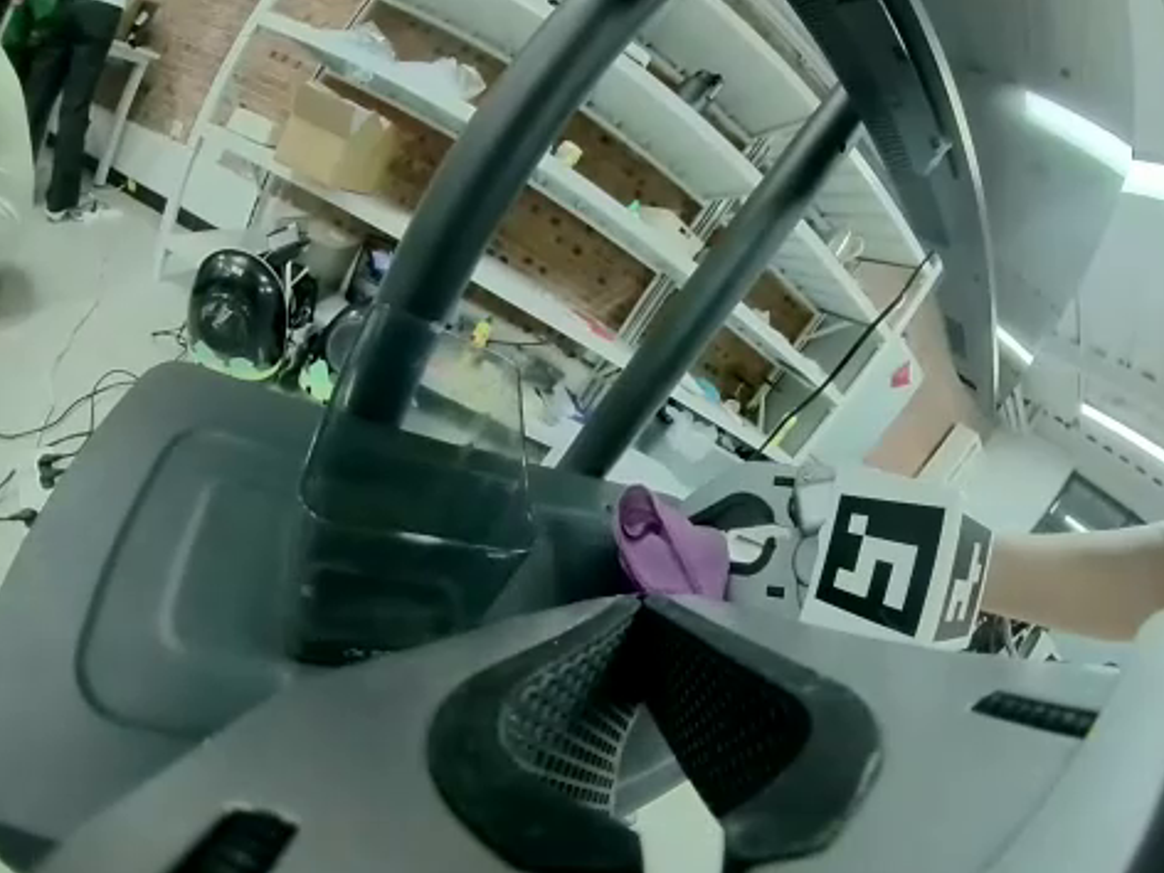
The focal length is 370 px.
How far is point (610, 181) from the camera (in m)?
1.678
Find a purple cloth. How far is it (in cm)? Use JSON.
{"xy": [672, 556], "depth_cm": 22.0}
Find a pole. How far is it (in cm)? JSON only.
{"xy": [684, 329], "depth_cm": 31.8}
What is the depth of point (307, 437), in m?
0.176
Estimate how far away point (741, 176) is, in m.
1.218
